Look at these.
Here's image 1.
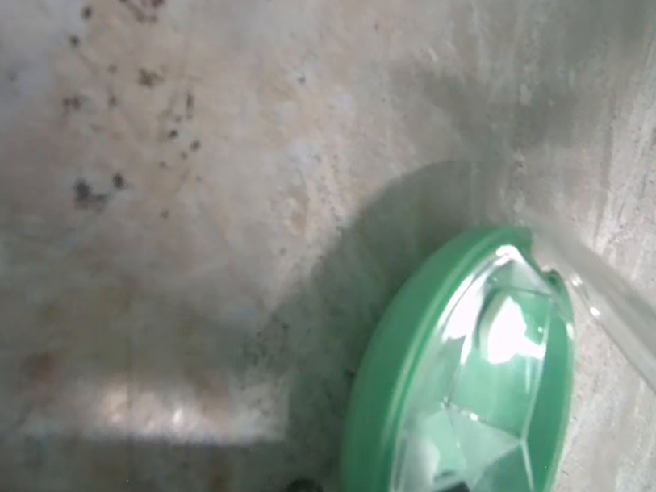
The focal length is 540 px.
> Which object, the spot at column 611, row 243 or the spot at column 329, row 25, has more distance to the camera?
The spot at column 611, row 243
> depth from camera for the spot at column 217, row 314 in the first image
Around 9 cm
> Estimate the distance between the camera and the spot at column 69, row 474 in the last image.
Around 8 cm
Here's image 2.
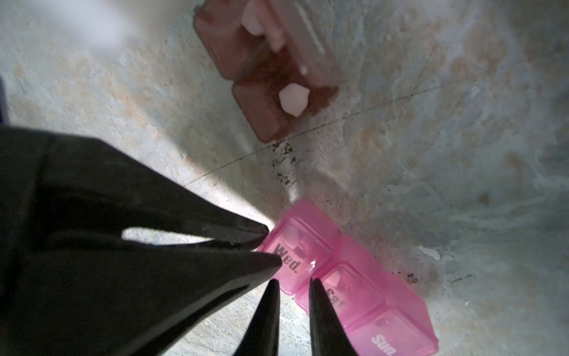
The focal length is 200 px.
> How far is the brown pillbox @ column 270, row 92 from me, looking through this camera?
Around 10 cm
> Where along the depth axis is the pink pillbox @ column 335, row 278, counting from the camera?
Around 9 cm
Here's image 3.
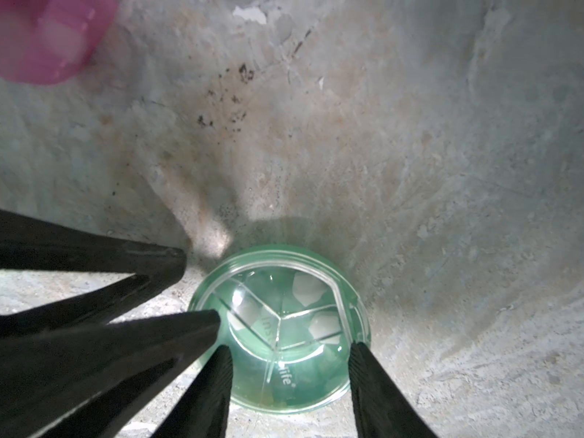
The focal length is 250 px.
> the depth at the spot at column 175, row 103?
Around 9 cm
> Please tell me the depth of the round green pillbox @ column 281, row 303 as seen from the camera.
Around 11 cm
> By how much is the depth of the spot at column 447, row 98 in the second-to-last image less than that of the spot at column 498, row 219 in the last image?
2 cm
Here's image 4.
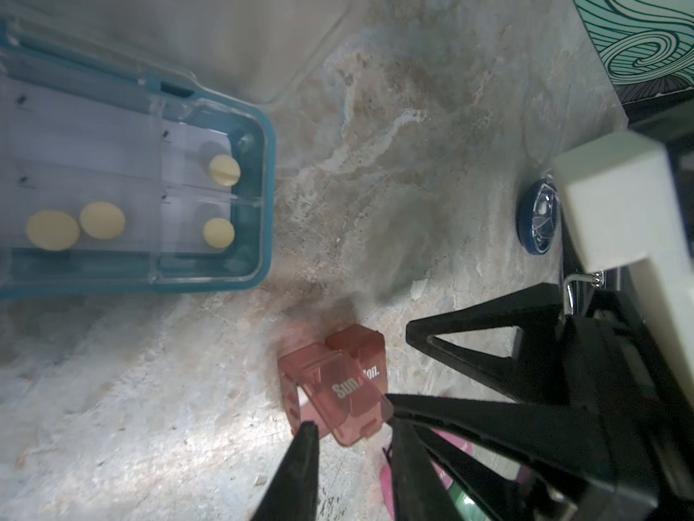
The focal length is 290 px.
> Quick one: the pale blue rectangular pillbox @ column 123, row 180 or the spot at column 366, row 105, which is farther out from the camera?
The spot at column 366, row 105
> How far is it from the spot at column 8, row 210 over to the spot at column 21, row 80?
Around 4 cm
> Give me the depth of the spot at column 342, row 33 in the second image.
Around 9 cm
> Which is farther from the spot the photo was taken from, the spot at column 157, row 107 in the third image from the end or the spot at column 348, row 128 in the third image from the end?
The spot at column 157, row 107 in the third image from the end
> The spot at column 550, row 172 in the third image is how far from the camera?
Around 10 cm
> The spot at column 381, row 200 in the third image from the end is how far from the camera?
Around 10 cm
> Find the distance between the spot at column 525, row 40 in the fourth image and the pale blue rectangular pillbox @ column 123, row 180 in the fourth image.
Around 35 cm
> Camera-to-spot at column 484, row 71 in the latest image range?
Around 24 cm
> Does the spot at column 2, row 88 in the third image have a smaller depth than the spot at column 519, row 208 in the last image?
Yes
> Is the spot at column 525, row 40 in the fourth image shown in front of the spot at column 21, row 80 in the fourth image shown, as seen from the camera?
No
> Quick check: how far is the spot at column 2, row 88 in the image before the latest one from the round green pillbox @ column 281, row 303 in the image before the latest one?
Around 14 cm
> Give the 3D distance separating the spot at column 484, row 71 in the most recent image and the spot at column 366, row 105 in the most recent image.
Around 14 cm
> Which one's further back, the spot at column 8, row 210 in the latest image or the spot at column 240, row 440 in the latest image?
The spot at column 240, row 440 in the latest image
